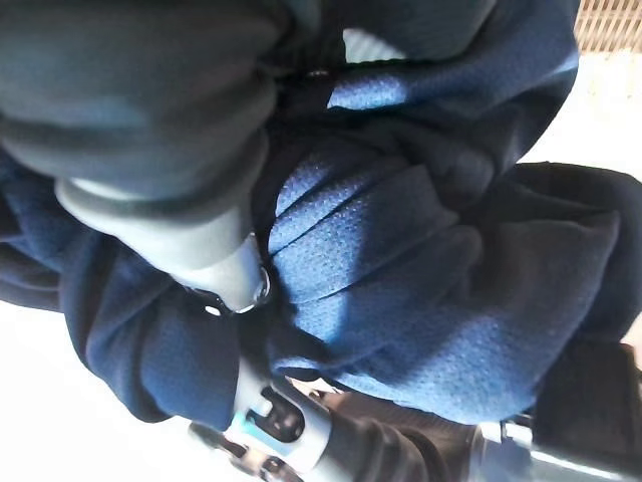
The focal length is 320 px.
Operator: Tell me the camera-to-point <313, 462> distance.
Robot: About 18.8 cm from the camera.
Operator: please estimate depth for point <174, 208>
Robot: 8.0 cm or so.
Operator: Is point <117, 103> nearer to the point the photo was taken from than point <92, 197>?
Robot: yes
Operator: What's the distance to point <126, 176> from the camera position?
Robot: About 6.8 cm.
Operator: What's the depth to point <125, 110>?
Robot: Maybe 5.6 cm.
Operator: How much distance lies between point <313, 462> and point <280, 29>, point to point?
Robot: Around 20.8 cm.
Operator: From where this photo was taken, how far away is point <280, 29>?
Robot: Point <280, 29> sits about 6.4 cm away.
